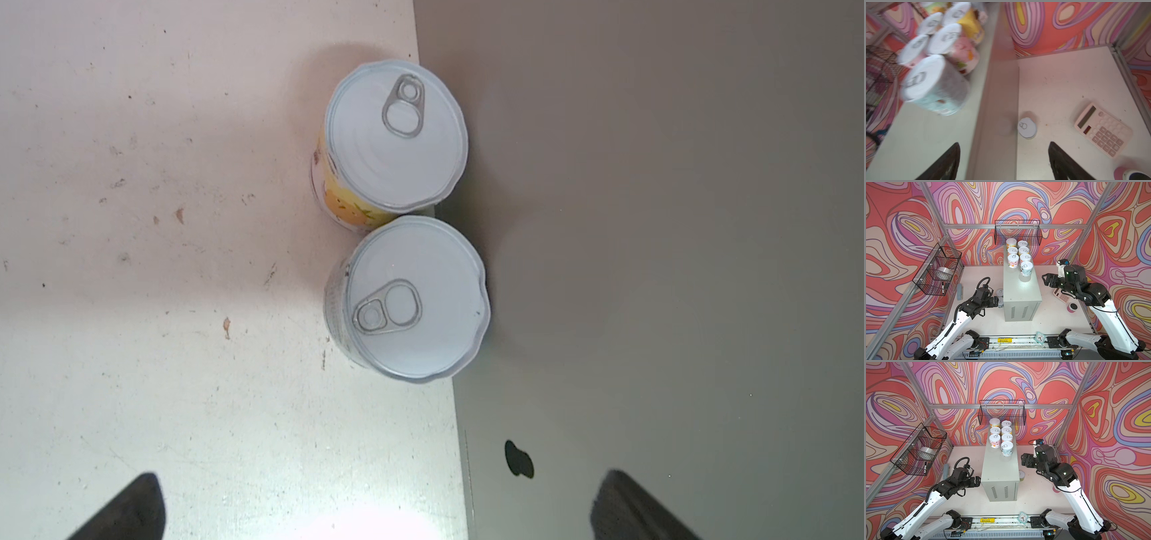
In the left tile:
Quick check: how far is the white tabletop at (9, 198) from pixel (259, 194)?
~125 mm
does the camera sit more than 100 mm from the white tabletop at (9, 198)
Yes
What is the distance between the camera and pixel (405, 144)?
~222 mm
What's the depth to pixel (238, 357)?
~237 mm
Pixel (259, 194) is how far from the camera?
~251 mm
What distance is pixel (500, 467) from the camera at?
~237 mm
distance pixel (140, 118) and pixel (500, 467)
~262 mm
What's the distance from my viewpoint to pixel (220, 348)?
~234 mm
